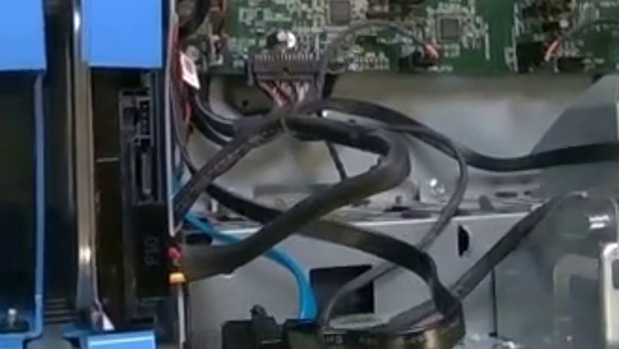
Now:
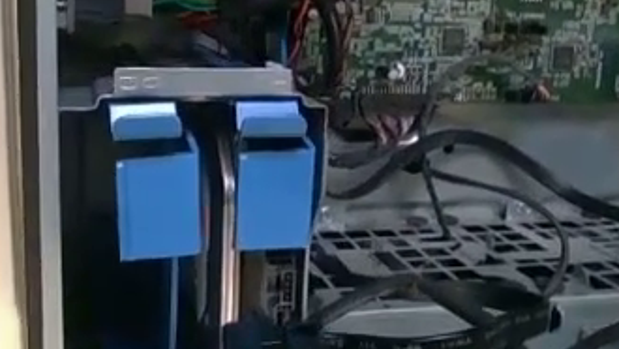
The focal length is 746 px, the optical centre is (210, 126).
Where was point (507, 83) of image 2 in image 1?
[398, 52]
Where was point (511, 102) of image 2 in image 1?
[404, 71]
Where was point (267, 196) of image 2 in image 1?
[114, 8]
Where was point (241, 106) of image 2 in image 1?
out of view
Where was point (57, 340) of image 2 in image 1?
out of view
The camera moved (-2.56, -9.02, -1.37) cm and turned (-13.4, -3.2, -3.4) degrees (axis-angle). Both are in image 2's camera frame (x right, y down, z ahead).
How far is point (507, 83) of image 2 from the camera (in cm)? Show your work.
In image 1: (398, 52)
Lens distortion: small
With the camera's turn undone = (398, 52) rotated by (13.4, 3.2, 3.4) degrees = (464, -121)
Parallax in y = -121 - 83 = -204 px
Pixels from centre = -121 - 126 = -247 px
Depth = (focal length · move down - pixels from centre · move ahead) / parallax = (746 · (-9.02) - (-247) · (-1.37)) / (-204) = (-6728.92 - 338.39) / (-204) = -7067.31 / (-204) = 34.6 cm
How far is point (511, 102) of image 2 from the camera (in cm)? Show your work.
In image 1: (404, 71)
Lens distortion: small
With the camera's turn undone = (404, 71) rotated by (13.4, 3.2, 3.4) degrees = (468, -99)
Parallax in y = -99 - 102 = -201 px
Pixels from centre = -99 - 126 = -225 px
Depth = (focal length · move down - pixels from centre · move ahead) / parallax = (746 · (-9.02) - (-225) · (-1.37)) / (-201) = (-6728.92 - 308.25) / (-201) = -7037.17 / (-201) = 35.0 cm
